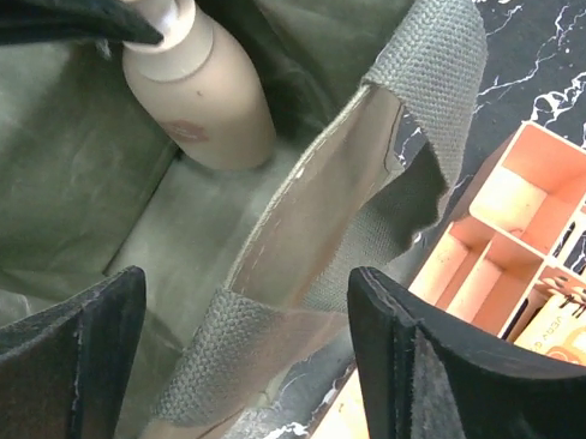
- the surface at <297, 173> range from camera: 13.6 cm
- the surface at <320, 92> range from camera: 36.1 cm
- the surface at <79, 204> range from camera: 32.9 cm
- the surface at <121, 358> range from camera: 11.9 cm
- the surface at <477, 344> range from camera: 8.4 cm
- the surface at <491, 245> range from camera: 37.4 cm
